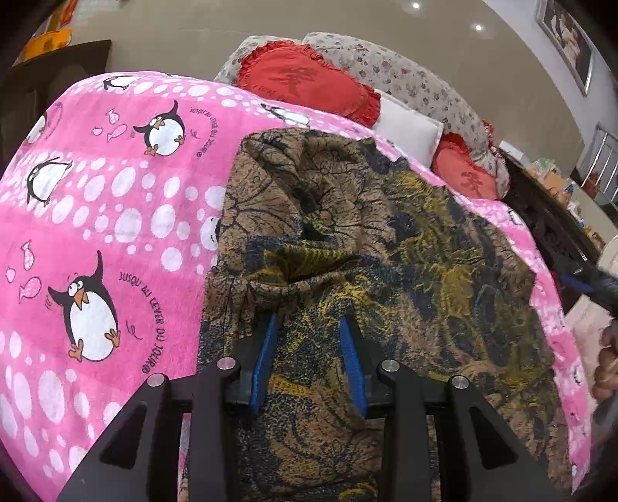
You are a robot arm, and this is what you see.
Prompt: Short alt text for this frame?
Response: Gripper over patterned cloth on penguin-print bedding

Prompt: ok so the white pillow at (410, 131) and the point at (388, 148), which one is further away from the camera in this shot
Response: white pillow at (410, 131)

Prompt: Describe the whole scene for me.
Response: A dark brown and olive patterned cloth lies rumpled on a pink sheet printed with penguins and white dots. Behind it are red cushions and a white pillow against a floral padded headrest. Black gripper jaws with blue pads reach in from the bottom, and part of another gripper and a hand show at the right edge.

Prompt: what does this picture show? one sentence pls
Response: A black gripper with blue pads is positioned over a dark patterned cloth on a pink penguin-print sheet.

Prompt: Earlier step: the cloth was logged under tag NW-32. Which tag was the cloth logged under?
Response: The cloth was logged under tag NW-32.

